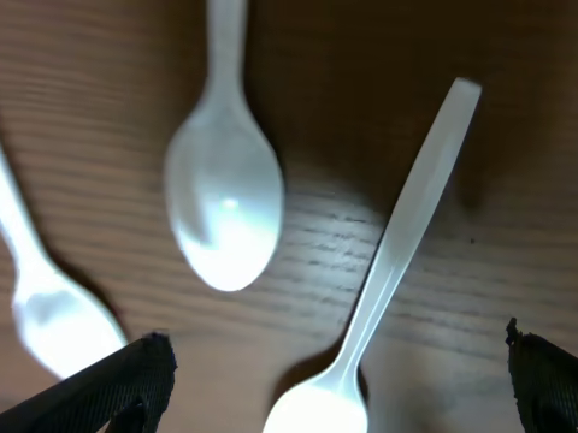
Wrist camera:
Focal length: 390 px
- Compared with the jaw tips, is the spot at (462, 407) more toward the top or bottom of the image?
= Bottom.
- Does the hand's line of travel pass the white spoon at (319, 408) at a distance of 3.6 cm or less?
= No.
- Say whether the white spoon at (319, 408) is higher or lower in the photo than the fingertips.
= Lower.
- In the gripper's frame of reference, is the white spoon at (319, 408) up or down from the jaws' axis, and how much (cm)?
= down: 6.1
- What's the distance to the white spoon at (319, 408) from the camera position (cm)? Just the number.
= 15.1
